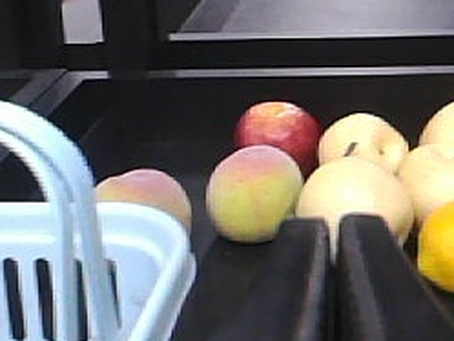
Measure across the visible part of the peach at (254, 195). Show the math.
Physical size: about 7.6 cm
Opposite edges: (254, 144), (254, 241)
Size in the image = 241 - 144 = 97 px
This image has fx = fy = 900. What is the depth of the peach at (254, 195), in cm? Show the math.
Depth = focal length * physical size / size in the image = 900 * 7.6 / 97 = 70.5 cm
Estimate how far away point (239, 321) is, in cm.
8.9
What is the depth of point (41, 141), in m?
0.303
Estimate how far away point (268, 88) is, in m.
0.871
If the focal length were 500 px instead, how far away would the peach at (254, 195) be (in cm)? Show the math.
Depth = focal length * physical size / size in the image = 500 * 7.6 / 97 = 39.2 cm
